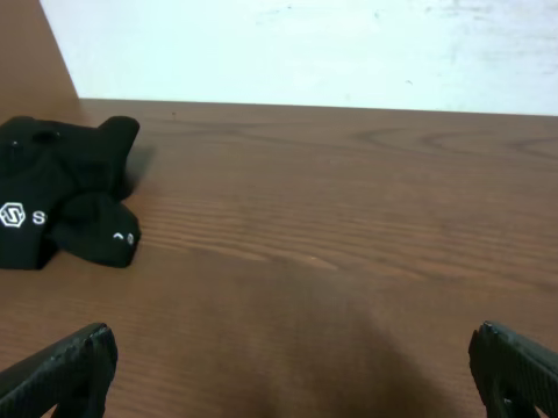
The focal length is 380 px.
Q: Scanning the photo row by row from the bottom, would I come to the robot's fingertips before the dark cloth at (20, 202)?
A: Yes.
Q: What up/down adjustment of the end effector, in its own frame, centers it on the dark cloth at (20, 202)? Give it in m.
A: Move the gripper 0.071 m down.
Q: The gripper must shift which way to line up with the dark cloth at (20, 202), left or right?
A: For the dark cloth at (20, 202), it's left.
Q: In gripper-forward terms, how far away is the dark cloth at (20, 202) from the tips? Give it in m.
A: 0.235 m or so.
